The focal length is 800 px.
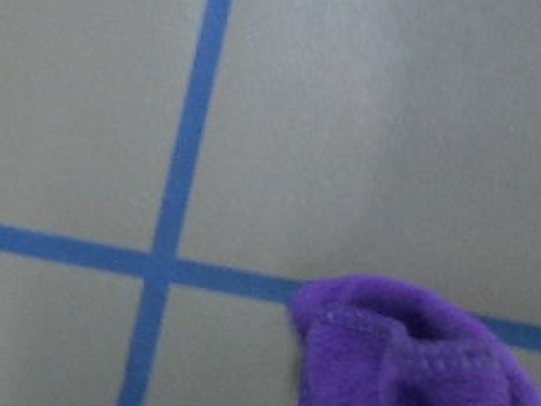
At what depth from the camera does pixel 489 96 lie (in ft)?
1.03

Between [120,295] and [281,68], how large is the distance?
10.9cm

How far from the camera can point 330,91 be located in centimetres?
32.2

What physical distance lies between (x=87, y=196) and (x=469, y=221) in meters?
0.15

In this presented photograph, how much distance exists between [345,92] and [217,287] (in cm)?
9.2

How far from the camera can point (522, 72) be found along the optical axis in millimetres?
316

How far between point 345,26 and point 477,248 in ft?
0.34

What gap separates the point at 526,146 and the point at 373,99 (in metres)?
0.06

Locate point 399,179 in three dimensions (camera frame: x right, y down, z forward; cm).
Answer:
(5.0, -0.9, 31.2)

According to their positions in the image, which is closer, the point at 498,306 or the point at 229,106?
the point at 498,306

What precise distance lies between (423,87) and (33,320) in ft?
0.57

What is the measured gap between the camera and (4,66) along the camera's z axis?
335mm

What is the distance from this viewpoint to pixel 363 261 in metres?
0.31

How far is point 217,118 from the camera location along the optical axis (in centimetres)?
32.3

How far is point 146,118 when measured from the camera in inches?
12.81

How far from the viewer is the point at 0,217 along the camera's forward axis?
1.058 ft

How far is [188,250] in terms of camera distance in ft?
1.03

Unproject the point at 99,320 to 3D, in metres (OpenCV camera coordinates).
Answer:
(-0.064, 0.045, 0.311)

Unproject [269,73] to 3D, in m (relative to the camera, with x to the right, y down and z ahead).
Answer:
(0.000, -0.051, 0.325)

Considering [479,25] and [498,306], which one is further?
[479,25]
